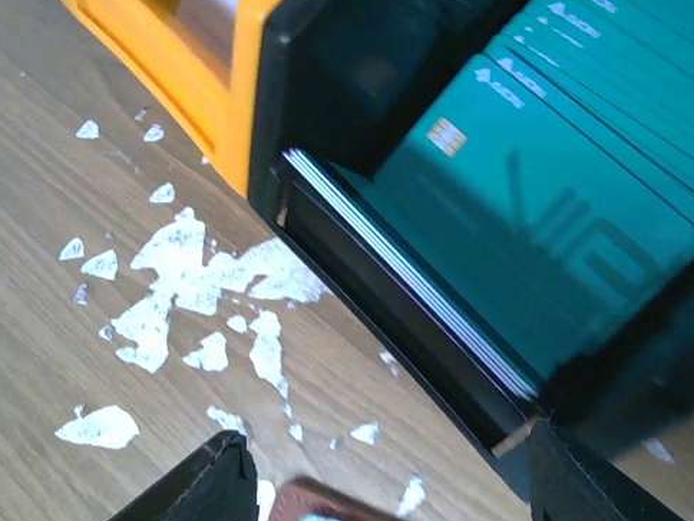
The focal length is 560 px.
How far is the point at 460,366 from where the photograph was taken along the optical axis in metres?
0.135

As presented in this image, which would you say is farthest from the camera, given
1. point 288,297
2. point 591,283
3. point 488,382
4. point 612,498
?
point 288,297

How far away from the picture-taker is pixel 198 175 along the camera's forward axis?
0.226 meters

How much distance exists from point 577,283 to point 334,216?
0.074 m

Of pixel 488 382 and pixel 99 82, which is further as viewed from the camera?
pixel 99 82

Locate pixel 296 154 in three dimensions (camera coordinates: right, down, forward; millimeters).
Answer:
(-13, -28, 148)

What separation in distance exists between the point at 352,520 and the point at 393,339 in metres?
0.068

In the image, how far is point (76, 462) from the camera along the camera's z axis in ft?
0.724

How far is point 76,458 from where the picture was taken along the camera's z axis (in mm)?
221

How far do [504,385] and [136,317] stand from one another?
6.06 inches

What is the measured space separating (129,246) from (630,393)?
19.4 centimetres

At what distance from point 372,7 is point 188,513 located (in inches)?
4.65

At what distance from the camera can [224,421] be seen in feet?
0.667

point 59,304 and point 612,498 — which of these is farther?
point 59,304

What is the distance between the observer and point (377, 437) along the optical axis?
0.602 feet

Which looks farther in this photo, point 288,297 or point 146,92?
point 146,92

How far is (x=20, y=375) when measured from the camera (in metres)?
0.237

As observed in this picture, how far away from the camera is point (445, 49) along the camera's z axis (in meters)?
0.171

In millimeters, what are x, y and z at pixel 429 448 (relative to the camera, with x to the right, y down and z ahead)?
(27, 60, 177)

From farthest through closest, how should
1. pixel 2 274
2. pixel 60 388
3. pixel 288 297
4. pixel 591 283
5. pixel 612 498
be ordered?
pixel 2 274 > pixel 60 388 > pixel 288 297 > pixel 591 283 > pixel 612 498

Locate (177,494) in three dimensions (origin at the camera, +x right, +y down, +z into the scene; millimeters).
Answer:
(-21, 29, 71)

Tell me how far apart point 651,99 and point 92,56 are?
22.9cm

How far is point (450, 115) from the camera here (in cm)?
17.7
